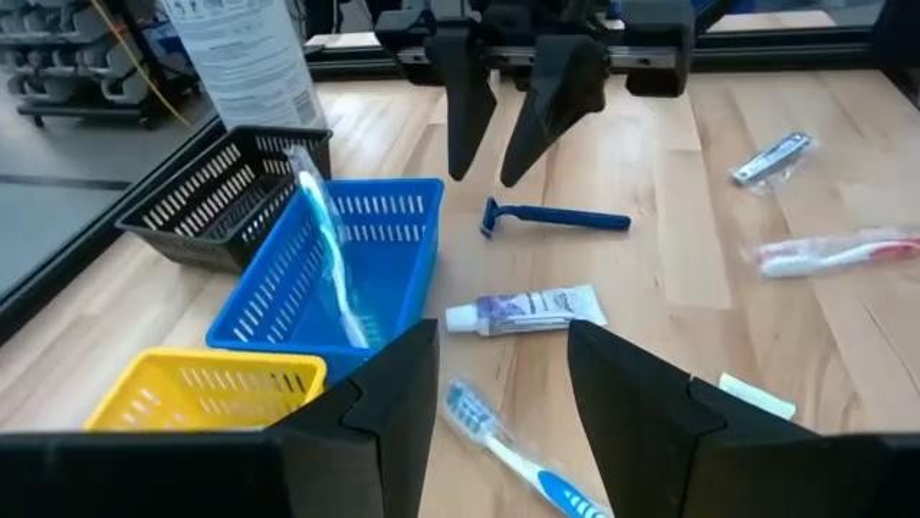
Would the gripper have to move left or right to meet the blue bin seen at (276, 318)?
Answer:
left
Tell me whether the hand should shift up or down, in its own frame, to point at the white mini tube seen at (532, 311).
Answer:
down
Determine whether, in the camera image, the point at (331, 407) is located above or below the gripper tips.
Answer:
Below
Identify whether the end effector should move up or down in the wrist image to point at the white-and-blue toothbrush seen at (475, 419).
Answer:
down
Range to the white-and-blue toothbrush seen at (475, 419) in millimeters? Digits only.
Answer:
247
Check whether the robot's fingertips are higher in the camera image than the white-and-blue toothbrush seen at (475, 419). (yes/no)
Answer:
Yes
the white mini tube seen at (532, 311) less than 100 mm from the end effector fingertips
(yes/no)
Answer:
No
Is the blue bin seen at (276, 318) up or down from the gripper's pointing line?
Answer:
down
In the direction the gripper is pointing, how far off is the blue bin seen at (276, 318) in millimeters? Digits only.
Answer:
180
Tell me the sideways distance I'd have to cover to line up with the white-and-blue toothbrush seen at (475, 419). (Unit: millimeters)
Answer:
5 to the left
